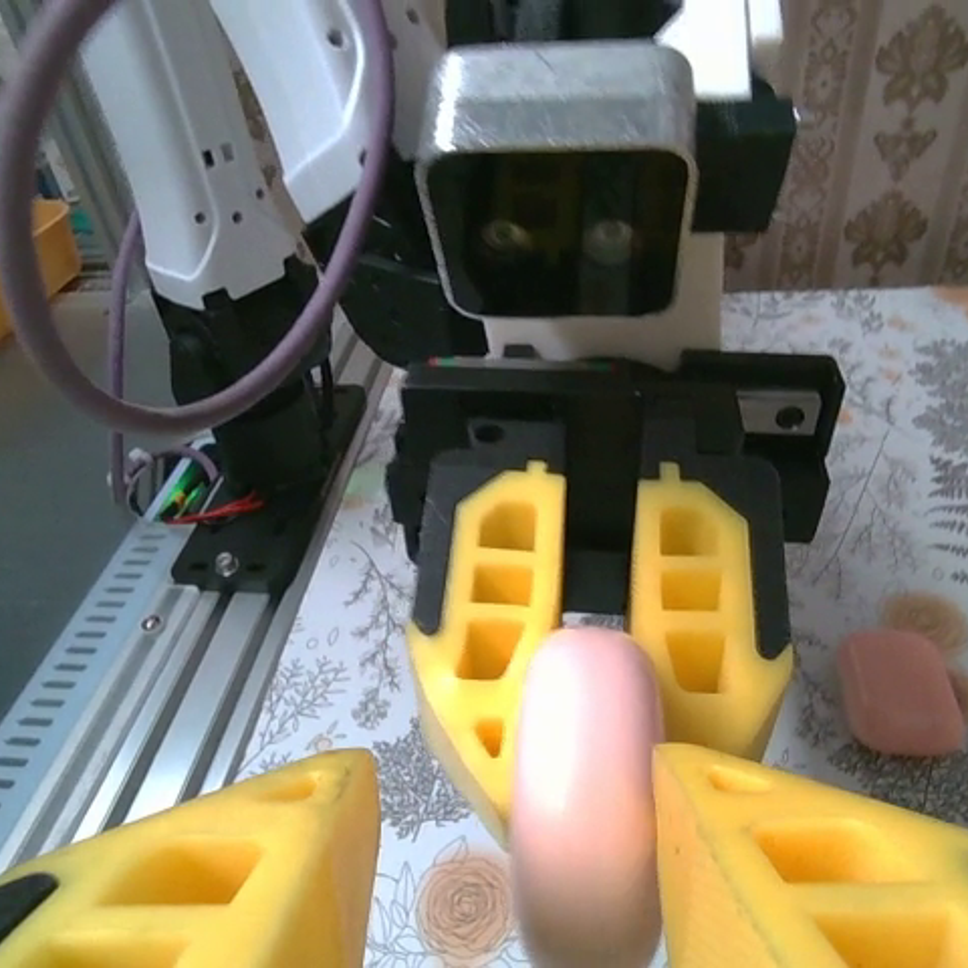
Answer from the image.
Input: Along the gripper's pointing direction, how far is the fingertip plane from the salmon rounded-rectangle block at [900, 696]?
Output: 19 centimetres
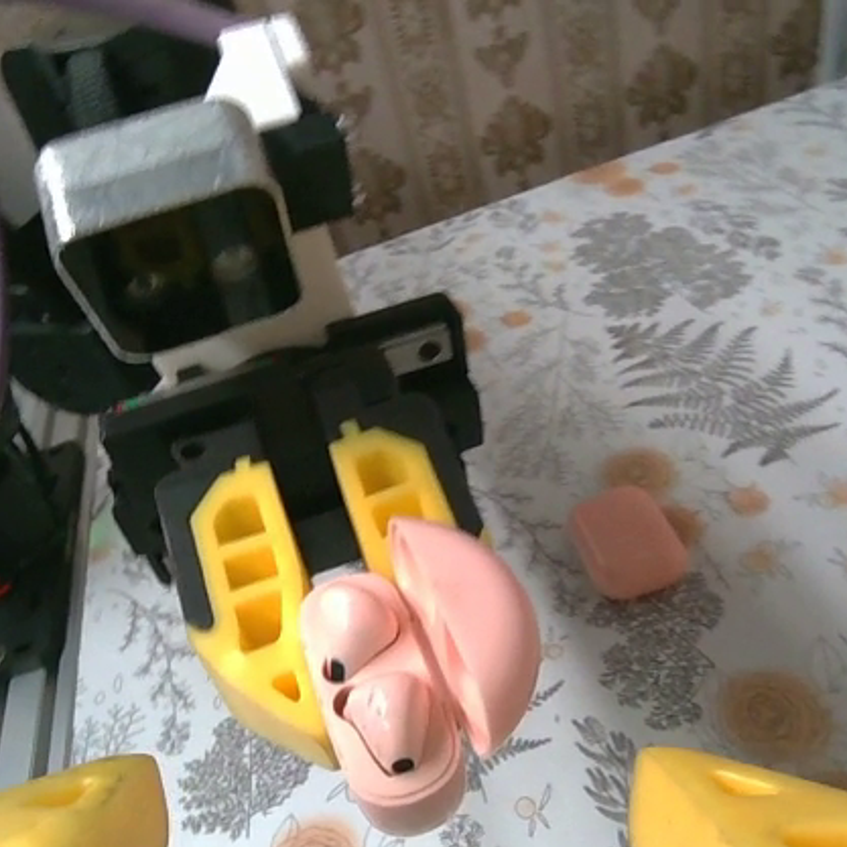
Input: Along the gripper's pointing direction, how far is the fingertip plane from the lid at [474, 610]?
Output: 4 centimetres
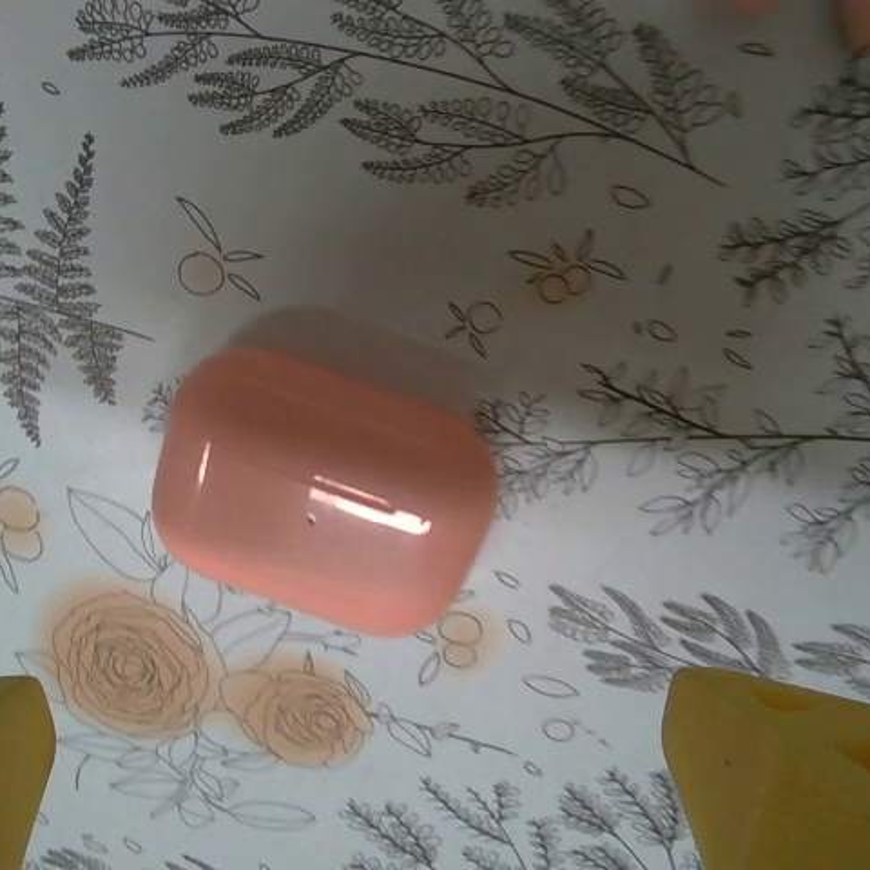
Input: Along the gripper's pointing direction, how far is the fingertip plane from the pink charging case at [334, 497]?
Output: 4 centimetres
